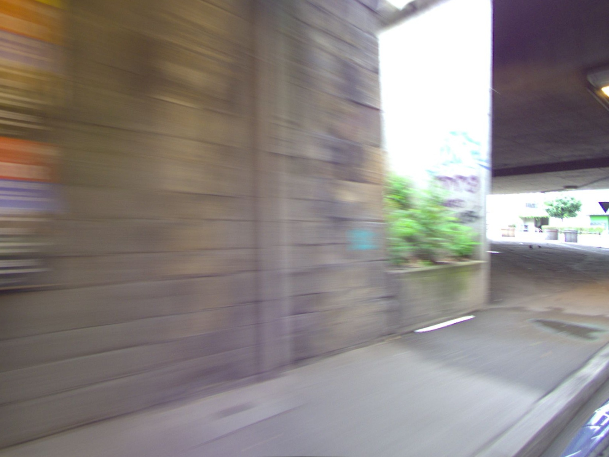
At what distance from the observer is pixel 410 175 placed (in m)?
7.46

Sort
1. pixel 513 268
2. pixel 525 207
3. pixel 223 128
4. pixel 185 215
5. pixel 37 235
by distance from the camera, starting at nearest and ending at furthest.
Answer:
pixel 37 235
pixel 185 215
pixel 223 128
pixel 513 268
pixel 525 207

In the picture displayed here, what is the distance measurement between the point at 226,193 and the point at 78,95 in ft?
3.99

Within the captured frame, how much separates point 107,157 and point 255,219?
125 cm

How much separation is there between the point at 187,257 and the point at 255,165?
98cm

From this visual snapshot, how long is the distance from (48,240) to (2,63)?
101cm

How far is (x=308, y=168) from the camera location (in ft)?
12.3

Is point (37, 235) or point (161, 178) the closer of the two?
point (37, 235)

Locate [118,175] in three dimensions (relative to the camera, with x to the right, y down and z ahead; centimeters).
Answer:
(-129, -35, 260)

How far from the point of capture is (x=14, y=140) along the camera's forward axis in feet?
7.26

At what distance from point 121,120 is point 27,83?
0.55 meters

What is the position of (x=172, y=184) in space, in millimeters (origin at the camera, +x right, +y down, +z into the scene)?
(-994, -315, 2835)

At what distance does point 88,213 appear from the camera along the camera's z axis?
248 cm

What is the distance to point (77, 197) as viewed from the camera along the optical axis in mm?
2452

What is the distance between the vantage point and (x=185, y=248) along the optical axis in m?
2.91

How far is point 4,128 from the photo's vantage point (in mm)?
2160

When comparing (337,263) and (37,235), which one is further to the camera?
(337,263)

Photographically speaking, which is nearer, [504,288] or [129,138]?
[129,138]

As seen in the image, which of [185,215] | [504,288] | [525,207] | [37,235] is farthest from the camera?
[525,207]

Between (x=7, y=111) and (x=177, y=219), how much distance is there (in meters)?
1.17

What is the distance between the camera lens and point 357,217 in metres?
4.20

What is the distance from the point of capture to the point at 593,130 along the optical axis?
12.2 meters

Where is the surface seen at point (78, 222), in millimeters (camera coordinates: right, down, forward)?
(-1462, -40, 2444)
